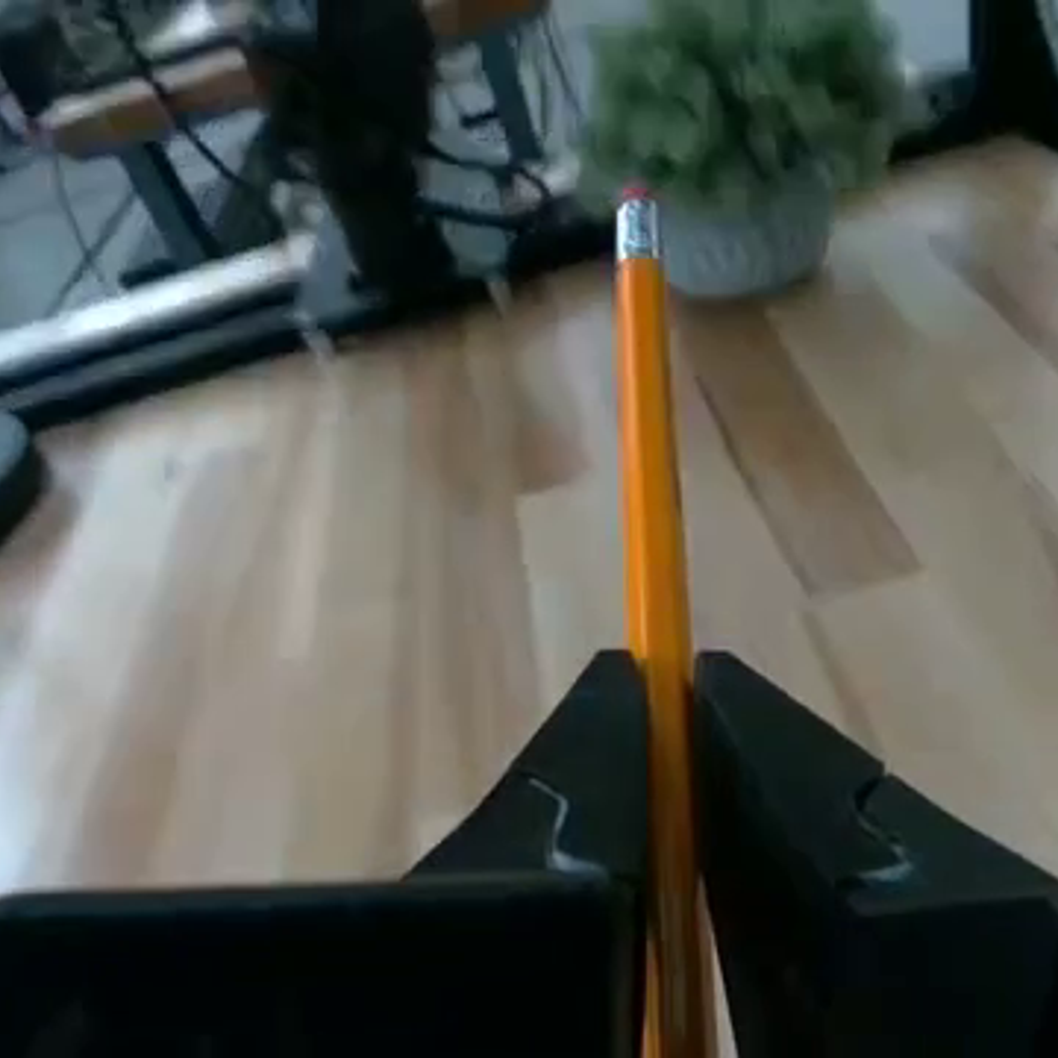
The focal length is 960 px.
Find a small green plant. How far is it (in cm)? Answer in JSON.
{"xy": [747, 86], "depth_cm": 39.6}
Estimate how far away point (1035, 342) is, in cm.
39.7
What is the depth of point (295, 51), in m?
0.480
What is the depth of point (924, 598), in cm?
31.0
